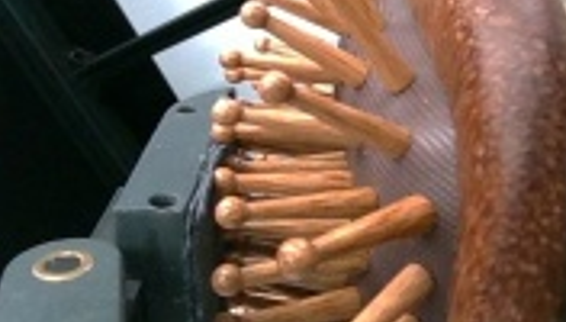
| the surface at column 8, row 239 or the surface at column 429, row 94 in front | The surface at column 429, row 94 |
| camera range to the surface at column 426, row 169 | 3 inches |
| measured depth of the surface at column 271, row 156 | 4 inches |
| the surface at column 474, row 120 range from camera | 3 inches |
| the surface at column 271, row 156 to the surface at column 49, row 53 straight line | 54 inches |
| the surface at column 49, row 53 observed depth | 54 inches |
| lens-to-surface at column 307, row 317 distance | 3 inches |
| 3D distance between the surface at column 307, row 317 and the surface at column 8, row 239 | 57 inches |
